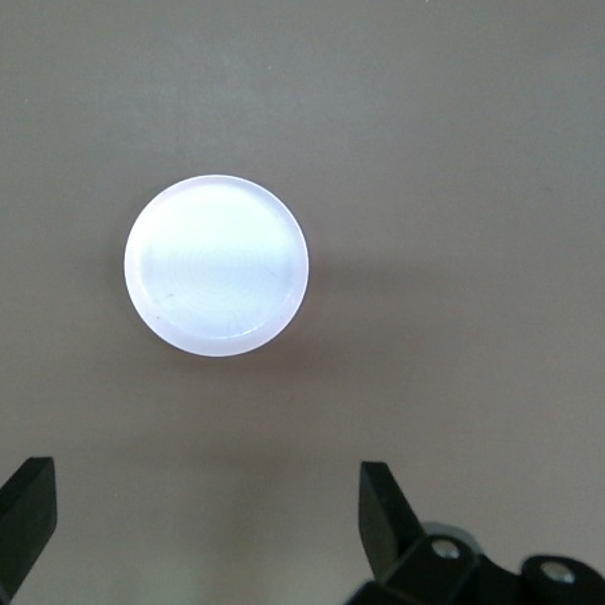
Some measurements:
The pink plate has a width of 18.7 cm.
